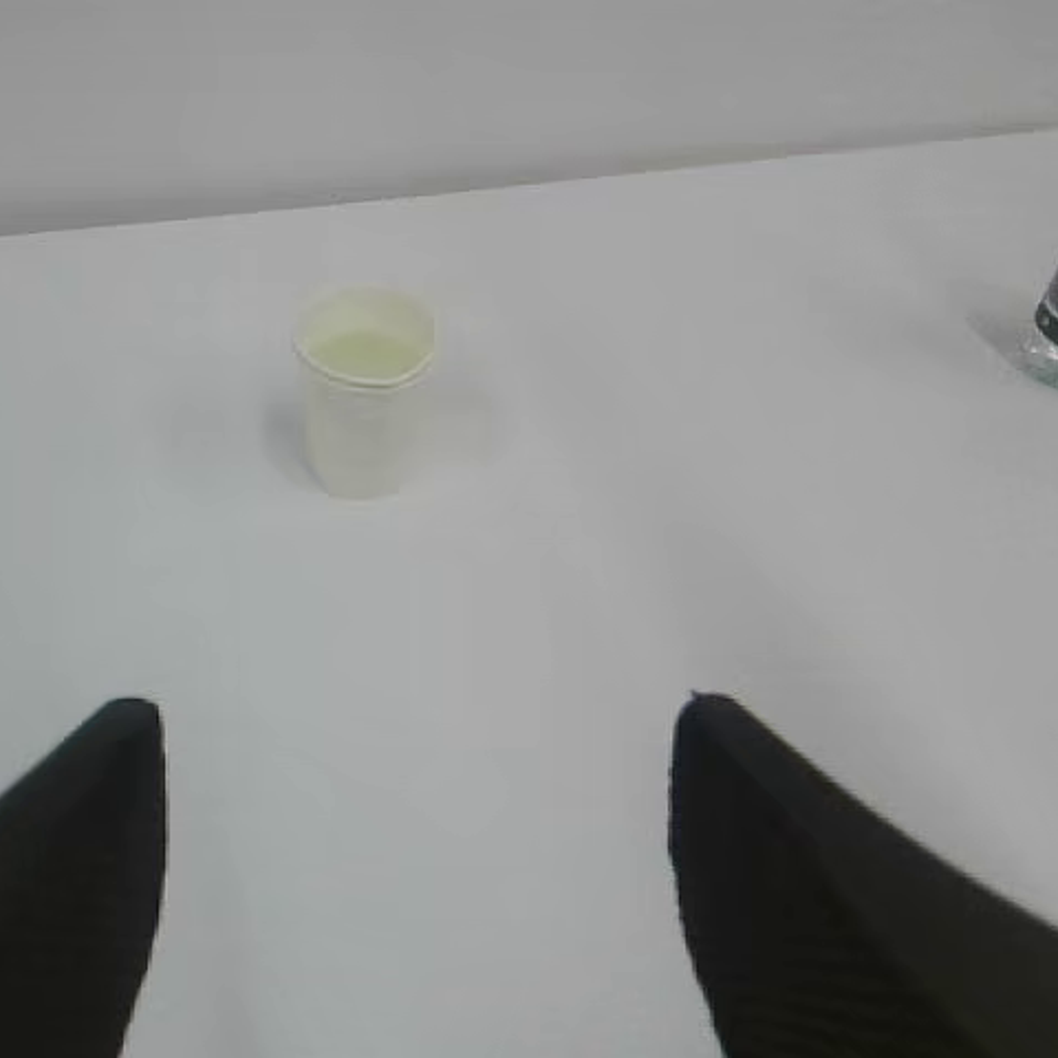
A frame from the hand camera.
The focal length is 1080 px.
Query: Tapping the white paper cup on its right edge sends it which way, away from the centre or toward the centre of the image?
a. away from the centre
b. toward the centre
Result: a.
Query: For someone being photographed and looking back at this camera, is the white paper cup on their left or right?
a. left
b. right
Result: b.
